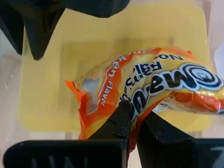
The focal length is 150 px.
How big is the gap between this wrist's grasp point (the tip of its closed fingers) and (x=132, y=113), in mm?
20

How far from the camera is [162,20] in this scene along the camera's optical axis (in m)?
0.22

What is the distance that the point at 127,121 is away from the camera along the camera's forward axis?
2.98 inches

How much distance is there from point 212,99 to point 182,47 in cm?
15.3

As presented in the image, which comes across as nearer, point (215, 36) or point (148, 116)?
point (148, 116)

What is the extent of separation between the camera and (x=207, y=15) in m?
0.21

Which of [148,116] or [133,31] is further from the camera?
[133,31]

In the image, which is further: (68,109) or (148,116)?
(68,109)

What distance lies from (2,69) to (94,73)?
0.18 metres

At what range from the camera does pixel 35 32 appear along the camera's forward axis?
14.3 centimetres

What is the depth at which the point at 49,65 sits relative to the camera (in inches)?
9.04

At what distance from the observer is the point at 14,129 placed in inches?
8.90

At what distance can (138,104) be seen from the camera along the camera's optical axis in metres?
0.09

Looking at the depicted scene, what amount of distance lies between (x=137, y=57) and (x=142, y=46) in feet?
0.38

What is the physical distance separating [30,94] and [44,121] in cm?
4.6

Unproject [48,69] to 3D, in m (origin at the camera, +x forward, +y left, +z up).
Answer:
(0.229, 0.094, 0.022)

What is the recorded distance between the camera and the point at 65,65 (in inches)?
8.93

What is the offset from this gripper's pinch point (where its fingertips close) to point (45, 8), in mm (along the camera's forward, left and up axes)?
(6, 65, 75)

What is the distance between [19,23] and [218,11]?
10.08 inches

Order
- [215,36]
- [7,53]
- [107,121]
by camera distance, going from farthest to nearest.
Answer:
[7,53], [215,36], [107,121]

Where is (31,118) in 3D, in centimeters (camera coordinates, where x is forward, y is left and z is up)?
(22.5, 11.7, -5.0)

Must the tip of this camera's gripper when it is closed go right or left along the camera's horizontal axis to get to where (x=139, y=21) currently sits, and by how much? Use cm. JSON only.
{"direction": "right", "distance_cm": 2.5}

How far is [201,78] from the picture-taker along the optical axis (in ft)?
0.27

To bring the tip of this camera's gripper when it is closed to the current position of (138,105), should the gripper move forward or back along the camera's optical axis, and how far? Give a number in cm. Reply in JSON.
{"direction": "back", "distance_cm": 2.0}

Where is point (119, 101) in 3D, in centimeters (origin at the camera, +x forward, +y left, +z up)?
(10.8, -0.5, -1.2)

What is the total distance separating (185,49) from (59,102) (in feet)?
0.64

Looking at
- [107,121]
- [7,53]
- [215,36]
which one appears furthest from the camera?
[7,53]
